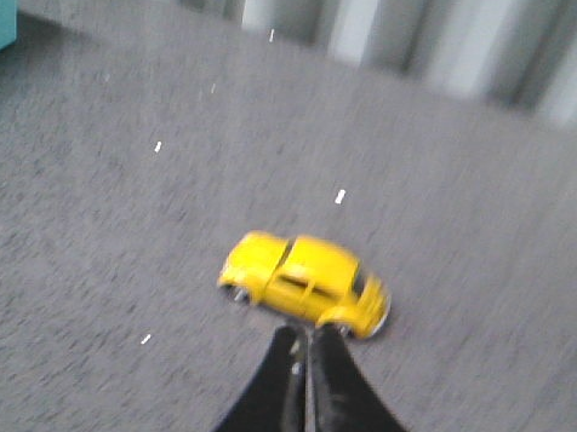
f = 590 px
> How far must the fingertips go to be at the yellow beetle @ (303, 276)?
The gap is 0.245 m.
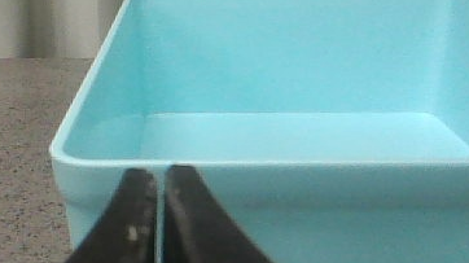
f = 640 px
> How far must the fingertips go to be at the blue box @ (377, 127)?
The gap is 0.374 m.
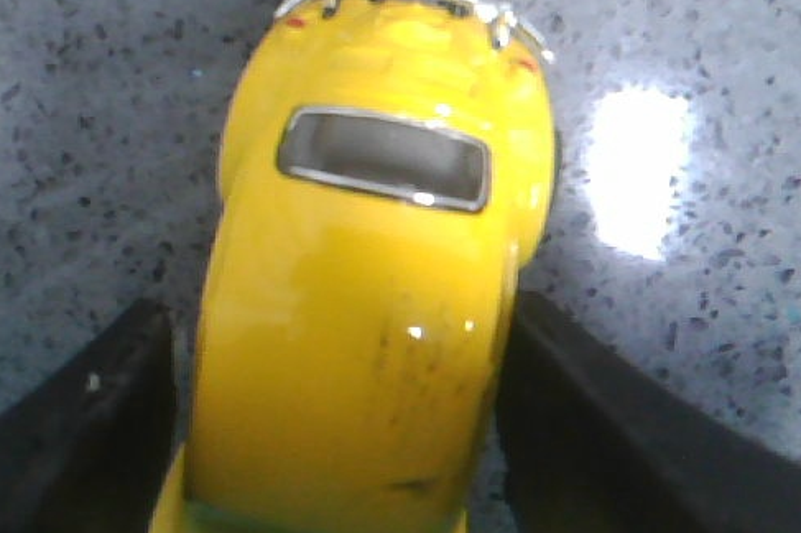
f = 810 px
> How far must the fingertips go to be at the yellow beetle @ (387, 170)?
The gap is 0.038 m.
